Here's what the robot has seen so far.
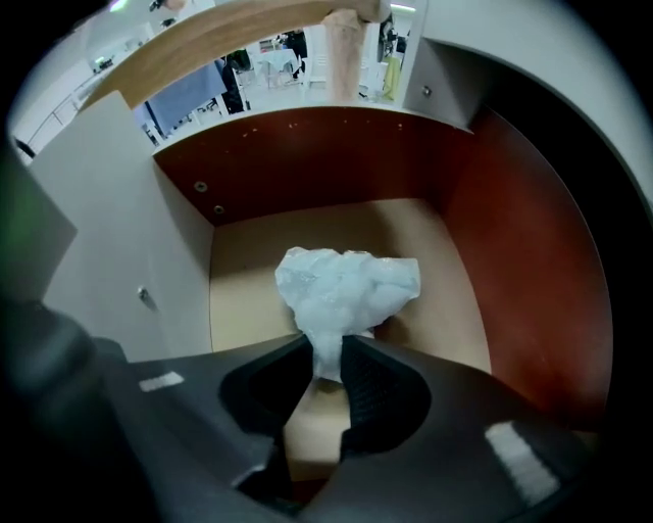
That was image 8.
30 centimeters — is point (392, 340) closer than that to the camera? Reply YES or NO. YES
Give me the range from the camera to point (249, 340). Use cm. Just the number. 11.1
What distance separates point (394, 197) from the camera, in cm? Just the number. 15.6
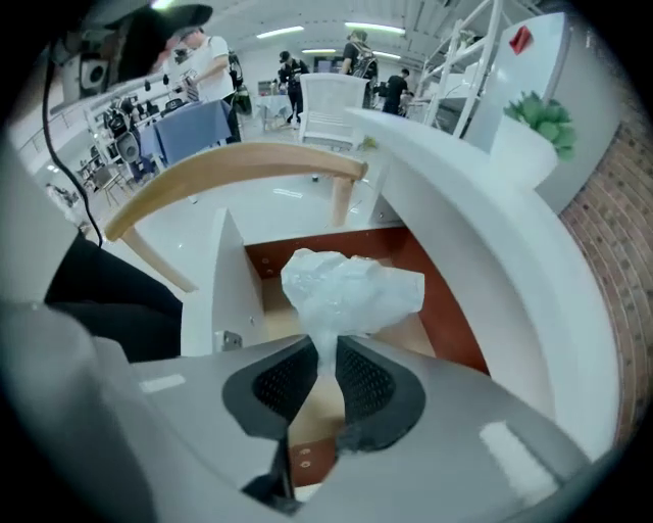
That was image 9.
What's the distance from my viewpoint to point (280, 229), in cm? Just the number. 127.6
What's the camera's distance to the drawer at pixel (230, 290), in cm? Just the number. 13.4
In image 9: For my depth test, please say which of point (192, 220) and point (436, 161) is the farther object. point (192, 220)
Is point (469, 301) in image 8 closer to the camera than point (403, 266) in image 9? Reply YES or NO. YES
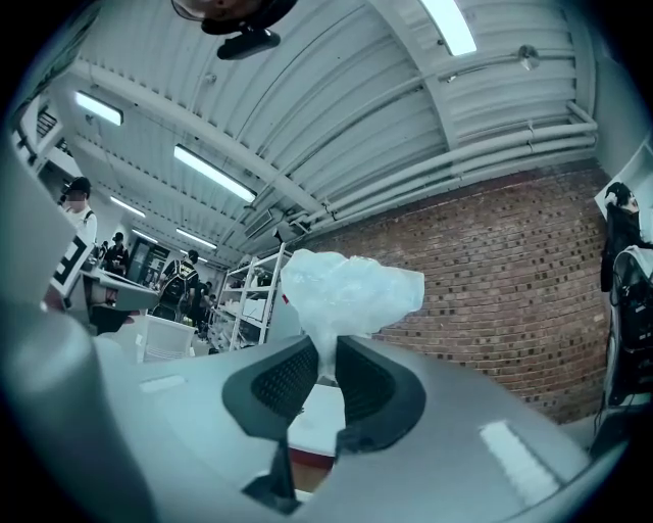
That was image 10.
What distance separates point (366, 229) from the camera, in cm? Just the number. 183.4
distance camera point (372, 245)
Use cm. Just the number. 168.7
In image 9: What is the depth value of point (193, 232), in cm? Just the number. 134.1
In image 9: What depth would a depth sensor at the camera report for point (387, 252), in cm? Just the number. 29.5
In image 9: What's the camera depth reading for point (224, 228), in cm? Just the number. 14.0
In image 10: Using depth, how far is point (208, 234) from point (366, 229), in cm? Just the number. 447.4
